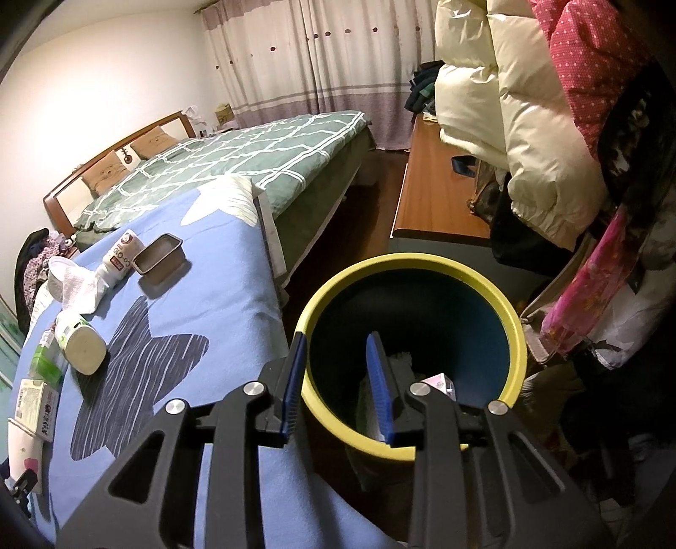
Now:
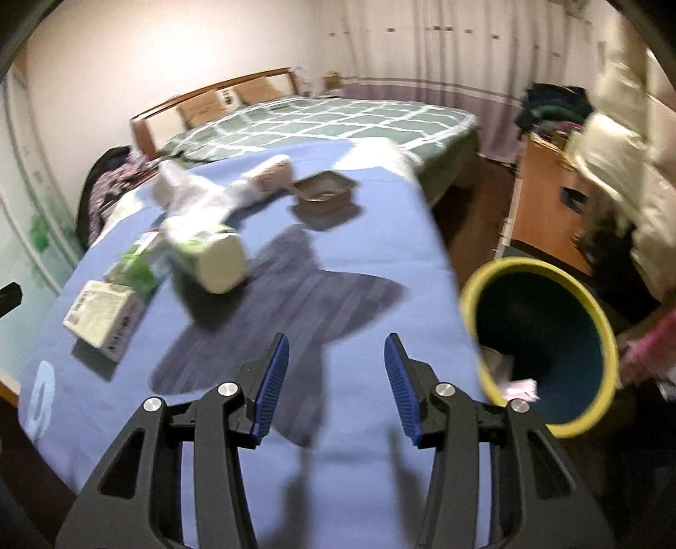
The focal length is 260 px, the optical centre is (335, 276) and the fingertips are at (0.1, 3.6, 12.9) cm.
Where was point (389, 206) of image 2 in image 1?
[214, 253]
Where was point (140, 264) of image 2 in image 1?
[44, 361]
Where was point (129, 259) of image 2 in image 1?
[37, 357]
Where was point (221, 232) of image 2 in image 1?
[76, 325]
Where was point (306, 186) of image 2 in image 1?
[146, 256]
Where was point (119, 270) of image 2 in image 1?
[33, 368]
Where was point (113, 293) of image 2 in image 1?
[34, 388]
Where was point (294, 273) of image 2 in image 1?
[135, 345]
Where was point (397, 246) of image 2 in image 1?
[211, 296]
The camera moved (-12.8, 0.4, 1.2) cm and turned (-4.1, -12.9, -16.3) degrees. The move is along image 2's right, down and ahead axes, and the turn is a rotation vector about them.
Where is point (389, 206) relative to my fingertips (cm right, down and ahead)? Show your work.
Same point in image 1: (214, 253)
Lens distortion: too large to triangulate
Estimated depth ≈ 29.7 cm
Right of the camera ≈ 6.4 cm
Down from the camera ≈ -8.3 cm
From the fingertips = (right, down, depth) − fingertips = (6.4, -8.3, 29.7) − (0.1, 3.6, 12.9) = (6.3, -11.9, 16.8) cm
Between the fingers? no
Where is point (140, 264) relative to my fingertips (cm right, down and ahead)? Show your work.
Same point in image 1: (44, 361)
Lens distortion: too large to triangulate
Estimated depth ≈ 21.4 cm
Right of the camera ≈ -20.3 cm
Down from the camera ≈ -1.2 cm
From the fingertips = (right, down, depth) − fingertips = (-20.3, -1.2, 21.4) − (0.1, 3.6, 12.9) = (-20.4, -4.8, 8.5) cm
Between the fingers? no
